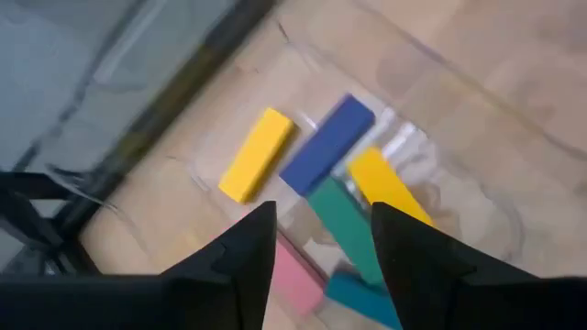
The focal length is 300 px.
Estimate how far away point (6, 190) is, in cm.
26.3
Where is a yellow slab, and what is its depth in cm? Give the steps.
Location: (271, 129)
Edge pixels: (230, 196), (281, 114)
Size in the image = sqrt((281 - 230)^2 + (196 - 114)^2) = 97 px
Actual size ≈ 7.1 cm
Depth = focal length * actual size / size in the image = 300 * 7.1 / 97 = 22.0 cm
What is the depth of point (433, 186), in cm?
19.9
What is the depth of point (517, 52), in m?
0.193
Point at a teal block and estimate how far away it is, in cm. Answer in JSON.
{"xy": [333, 203], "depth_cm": 19.9}
